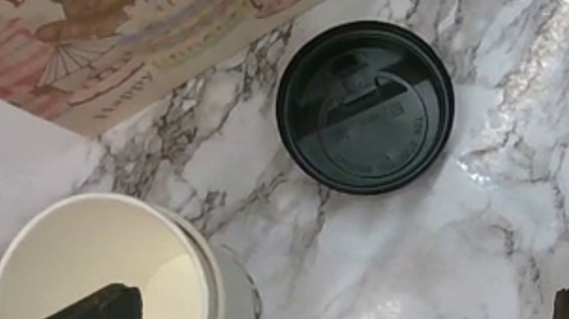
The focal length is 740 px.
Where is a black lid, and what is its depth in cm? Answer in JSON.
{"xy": [367, 87], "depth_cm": 39.6}
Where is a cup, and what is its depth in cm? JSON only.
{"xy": [92, 241], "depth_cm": 31.8}
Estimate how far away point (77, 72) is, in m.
0.353
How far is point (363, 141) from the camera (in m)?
0.394
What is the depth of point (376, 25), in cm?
38.8
